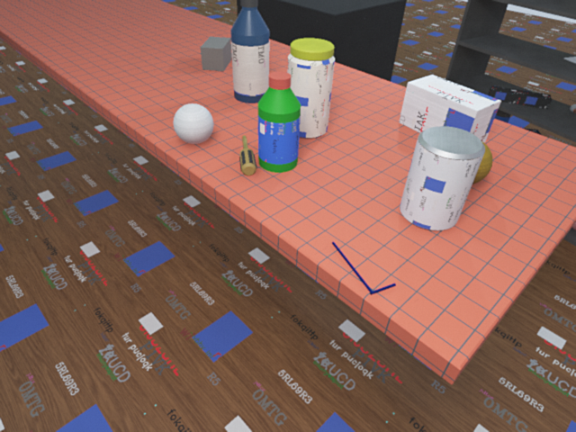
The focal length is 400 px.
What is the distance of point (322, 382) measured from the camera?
988 mm

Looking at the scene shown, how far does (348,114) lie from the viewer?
0.754 metres

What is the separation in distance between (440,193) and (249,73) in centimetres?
44.0

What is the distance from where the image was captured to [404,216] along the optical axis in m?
0.515

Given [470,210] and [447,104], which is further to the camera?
[447,104]

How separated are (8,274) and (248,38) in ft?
3.466

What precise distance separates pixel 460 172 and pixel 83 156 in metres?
1.711

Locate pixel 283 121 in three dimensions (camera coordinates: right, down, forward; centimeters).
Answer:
(-0.5, -12.8, 54.2)

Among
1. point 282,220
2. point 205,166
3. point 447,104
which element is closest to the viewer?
point 282,220

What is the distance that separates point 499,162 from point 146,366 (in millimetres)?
906

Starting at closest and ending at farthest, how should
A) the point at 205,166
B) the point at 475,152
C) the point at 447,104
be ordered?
the point at 475,152 < the point at 205,166 < the point at 447,104

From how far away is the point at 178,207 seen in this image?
1.501 m

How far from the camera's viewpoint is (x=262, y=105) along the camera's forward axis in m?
0.544

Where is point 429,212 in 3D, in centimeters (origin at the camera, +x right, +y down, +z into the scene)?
(17.0, -0.4, 48.4)

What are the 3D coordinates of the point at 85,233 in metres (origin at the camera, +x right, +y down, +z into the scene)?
(-0.692, 0.060, 1.374)

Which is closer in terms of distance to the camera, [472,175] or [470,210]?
[472,175]

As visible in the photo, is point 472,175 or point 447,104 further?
point 447,104

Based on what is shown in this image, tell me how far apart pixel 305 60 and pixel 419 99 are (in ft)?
0.712

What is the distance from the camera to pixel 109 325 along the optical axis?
109.5 cm

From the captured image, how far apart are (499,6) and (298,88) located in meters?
1.360

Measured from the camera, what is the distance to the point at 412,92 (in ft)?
2.254

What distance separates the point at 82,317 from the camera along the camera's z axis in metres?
1.113

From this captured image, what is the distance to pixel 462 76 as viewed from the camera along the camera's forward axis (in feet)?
5.428
